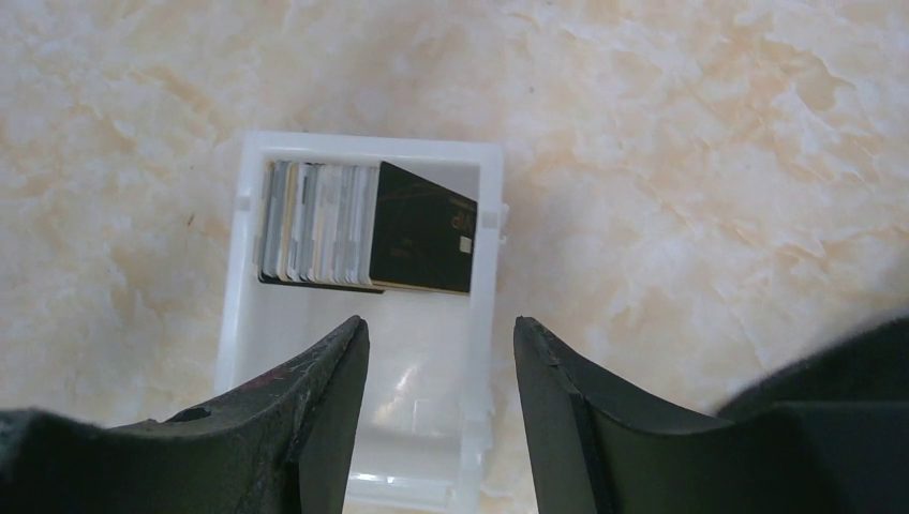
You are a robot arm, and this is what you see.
> Left or right of the gripper: the pale plastic tray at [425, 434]? Answer in a sentence.
To grasp the pale plastic tray, the jaws have to slide left.
